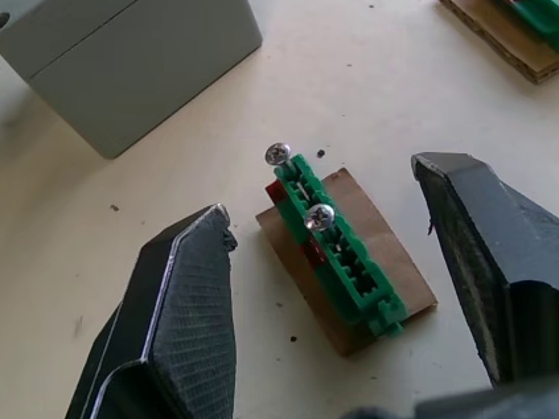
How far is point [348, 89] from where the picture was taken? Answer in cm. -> The depth of point [348, 89] is 15.6 centimetres.
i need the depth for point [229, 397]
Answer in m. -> From the lens, point [229, 397] is about 0.098 metres away.
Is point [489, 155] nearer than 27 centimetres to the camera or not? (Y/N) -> Y.
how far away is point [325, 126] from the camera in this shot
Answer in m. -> In camera coordinates, point [325, 126] has a depth of 0.151 metres.
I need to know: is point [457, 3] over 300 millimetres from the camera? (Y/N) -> N.
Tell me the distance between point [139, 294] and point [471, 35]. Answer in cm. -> The real-world distance between point [139, 294] and point [471, 35] is approximately 13.3 centimetres.
